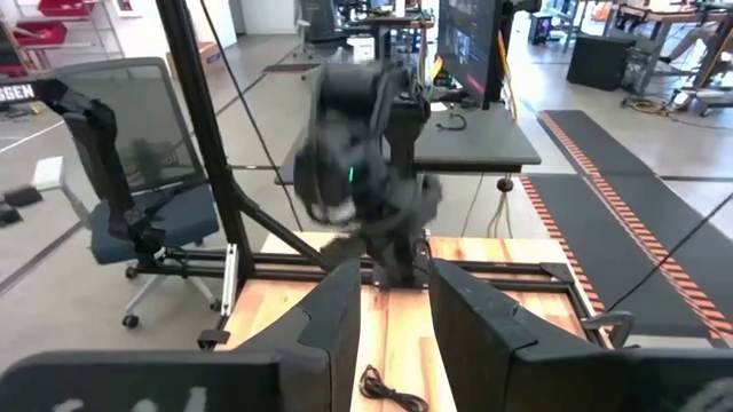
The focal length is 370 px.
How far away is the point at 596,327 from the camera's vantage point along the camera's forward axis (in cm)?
72.0

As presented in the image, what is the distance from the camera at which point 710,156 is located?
127.34 inches

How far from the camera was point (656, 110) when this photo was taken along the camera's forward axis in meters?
4.134

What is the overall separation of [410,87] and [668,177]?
10.925ft

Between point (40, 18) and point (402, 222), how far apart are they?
20.545 feet

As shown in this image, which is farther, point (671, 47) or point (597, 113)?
point (671, 47)

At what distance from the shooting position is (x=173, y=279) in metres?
2.088

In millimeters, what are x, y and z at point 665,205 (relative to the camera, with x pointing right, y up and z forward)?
(2149, 26, 2612)

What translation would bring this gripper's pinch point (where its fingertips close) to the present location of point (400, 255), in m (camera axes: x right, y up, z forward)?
(0.038, -0.043, 0.381)

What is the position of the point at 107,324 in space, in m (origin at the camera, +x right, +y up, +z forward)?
(-1.276, -0.576, 1.837)

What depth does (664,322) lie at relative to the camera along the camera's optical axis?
1791mm

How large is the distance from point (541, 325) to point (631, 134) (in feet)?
14.706

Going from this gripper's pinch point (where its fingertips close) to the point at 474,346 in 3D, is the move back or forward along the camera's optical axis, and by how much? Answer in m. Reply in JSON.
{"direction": "back", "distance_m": 0.037}

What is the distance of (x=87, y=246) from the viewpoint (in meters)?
2.359

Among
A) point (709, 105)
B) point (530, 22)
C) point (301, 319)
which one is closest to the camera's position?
point (301, 319)

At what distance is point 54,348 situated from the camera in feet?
5.681

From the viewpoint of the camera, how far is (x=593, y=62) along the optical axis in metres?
4.885

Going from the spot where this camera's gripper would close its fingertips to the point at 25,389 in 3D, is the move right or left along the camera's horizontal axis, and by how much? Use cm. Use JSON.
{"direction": "left", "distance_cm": 4.2}

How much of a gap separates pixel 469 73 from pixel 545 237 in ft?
5.405

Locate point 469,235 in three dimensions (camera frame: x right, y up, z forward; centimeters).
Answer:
(66.7, -16.5, 234.6)

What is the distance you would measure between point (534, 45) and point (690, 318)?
5.910 metres

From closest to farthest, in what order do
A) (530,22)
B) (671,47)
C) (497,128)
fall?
(497,128) → (671,47) → (530,22)

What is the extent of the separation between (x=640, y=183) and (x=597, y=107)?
71.49 inches

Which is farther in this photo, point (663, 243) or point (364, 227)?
point (663, 243)

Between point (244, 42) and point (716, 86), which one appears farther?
point (244, 42)

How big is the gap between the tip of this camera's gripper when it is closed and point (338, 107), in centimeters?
31.2

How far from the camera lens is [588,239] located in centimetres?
231.1
